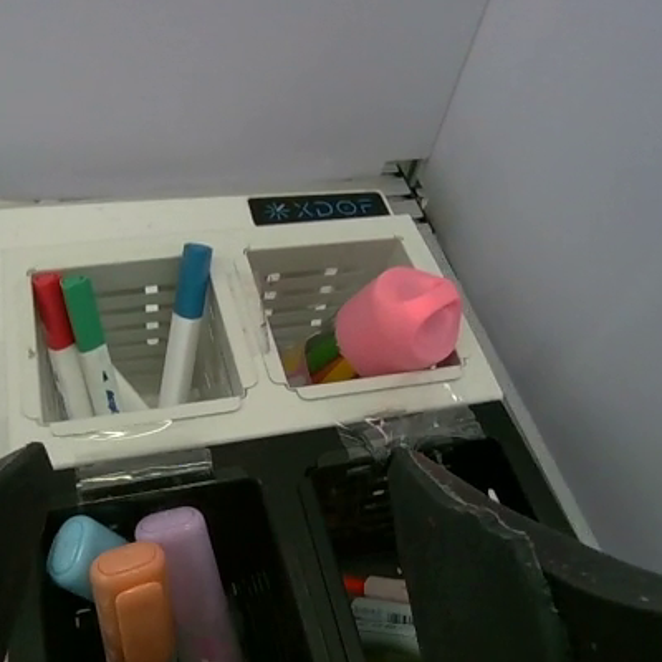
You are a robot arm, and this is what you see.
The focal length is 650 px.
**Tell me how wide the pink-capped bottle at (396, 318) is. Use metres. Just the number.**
0.050

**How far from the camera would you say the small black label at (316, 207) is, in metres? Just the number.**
0.509

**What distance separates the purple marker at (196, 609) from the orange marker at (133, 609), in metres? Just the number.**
0.029

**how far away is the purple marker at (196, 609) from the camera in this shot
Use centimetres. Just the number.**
21.8

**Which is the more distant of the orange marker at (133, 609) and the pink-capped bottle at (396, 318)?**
pink-capped bottle

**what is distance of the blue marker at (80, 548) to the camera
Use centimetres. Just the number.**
20.5

